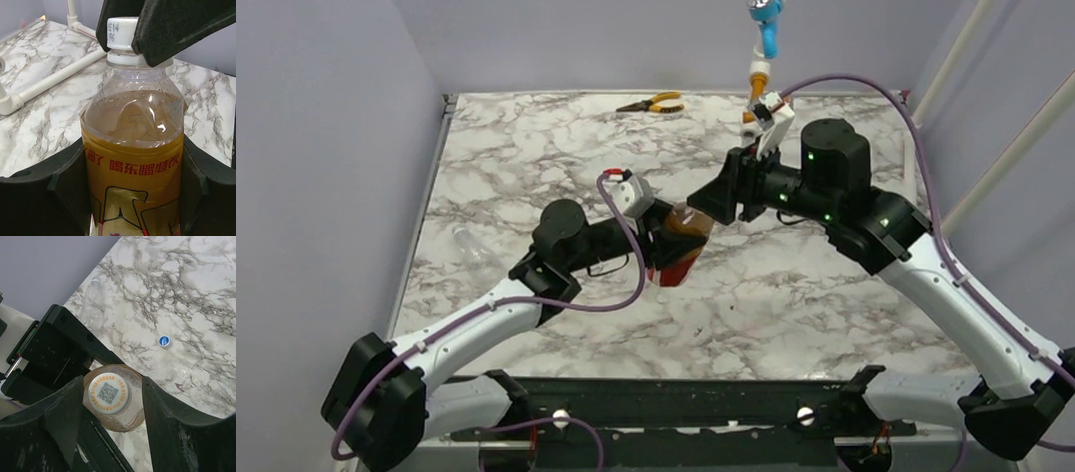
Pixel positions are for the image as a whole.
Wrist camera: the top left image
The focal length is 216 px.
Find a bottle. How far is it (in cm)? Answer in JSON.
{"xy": [133, 138], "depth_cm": 9.0}
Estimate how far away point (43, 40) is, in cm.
68.3
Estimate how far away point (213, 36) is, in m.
0.677
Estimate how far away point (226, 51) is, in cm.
69.4
